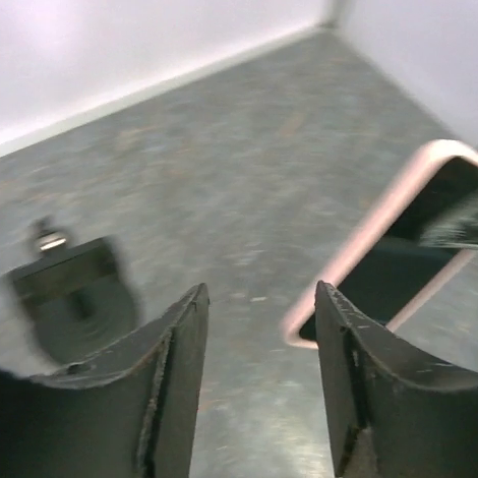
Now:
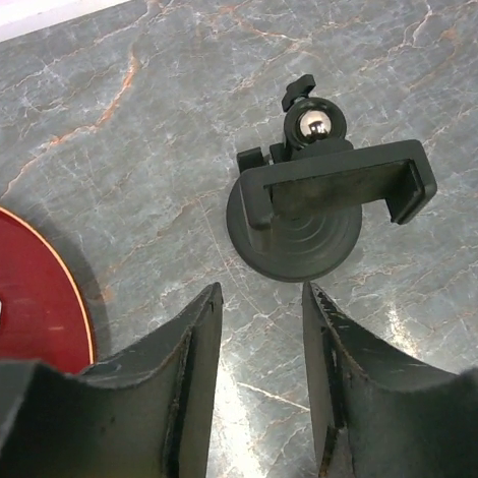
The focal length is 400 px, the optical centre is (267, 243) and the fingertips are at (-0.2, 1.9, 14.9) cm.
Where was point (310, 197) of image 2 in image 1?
[58, 280]
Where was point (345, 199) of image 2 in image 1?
[82, 277]
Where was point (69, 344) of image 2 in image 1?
out of view
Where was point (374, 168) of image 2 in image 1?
[84, 254]
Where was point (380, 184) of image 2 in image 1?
[95, 264]
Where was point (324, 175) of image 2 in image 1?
[57, 264]
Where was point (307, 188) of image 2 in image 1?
[54, 275]
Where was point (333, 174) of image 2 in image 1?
[63, 264]
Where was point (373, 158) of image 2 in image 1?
[83, 249]
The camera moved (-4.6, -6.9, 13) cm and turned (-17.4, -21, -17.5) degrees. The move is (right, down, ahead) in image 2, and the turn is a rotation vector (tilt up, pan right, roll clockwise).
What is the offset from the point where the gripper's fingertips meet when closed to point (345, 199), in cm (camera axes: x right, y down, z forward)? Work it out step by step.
Same point in image 1: (82, 277)
Lens distortion: small
Corrected for the turn = (82, 277) rotated by (17.4, 21, 17.5) degrees = (252, 124)
Parallax in x = 252 - 345 = -93 px
Pixels from centre = 252 - 267 = -15 px
Depth = (focal length * move right - pixels from centre * move ahead) / parallax = (400 * (-4.6) - (-15) * 13) / (-93) = (-1840 - (-195)) / (-93) = -1645 / (-93) = 17.7 cm
Right of the camera = (x - centre x) * depth / focal length = (345 - 267) * 17.7 / 400 = 3.5 cm
Down from the camera = (y - centre y) * depth / focal length = (199 - 243) * 17.7 / 400 = -1.9 cm
Offset = (right, down, depth) - fingertips = (3.5, -1.9, 17.7) - (-0.2, 1.9, 14.9) = (3.7, -3.8, 2.8) cm
Would closing now pinch that exact spot? no
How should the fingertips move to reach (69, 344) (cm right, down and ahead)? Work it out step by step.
Same point in image 1: out of view, so can't triangulate
Estimated depth ~ 32.5 cm
Right of the camera = (x - centre x) * depth / focal length = (69 - 267) * 32.5 / 400 = -16.1 cm
Down from the camera = (y - centre y) * depth / focal length = (344 - 243) * 32.5 / 400 = 8.2 cm
Offset = (right, down, depth) - fingertips = (-16.1, 8.2, 32.5) - (-0.2, 1.9, 14.9) = (-15.9, 6.3, 17.6) cm
Would closing now pinch that exact spot? no
